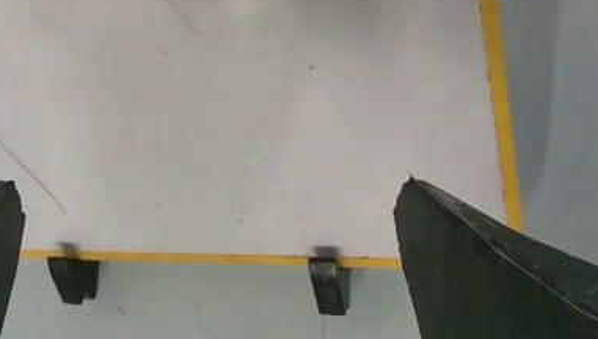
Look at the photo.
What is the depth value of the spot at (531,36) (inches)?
Roughly 13.3in

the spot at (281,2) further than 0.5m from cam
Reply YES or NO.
NO

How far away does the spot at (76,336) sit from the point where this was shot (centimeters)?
Roughly 38.8cm

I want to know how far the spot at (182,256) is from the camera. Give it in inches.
Roughly 13.8in

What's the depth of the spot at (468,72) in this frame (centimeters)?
Roughly 25.0cm

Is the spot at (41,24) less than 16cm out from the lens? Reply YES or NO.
NO

